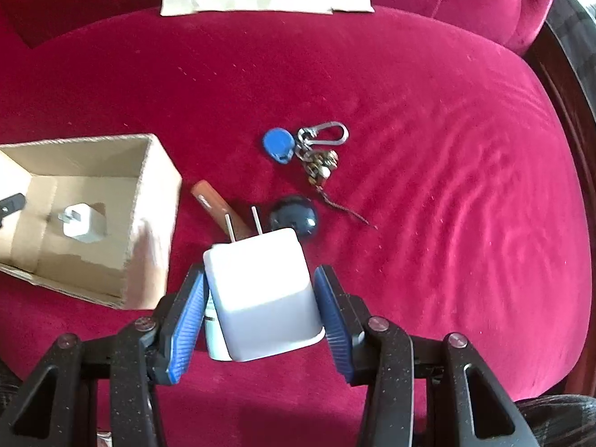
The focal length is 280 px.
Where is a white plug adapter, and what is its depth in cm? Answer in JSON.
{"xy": [262, 292], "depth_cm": 10.6}
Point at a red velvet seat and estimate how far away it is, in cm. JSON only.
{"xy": [447, 203], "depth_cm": 21.1}
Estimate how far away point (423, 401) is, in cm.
14.8
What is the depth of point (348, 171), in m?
0.231
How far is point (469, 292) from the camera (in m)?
0.178
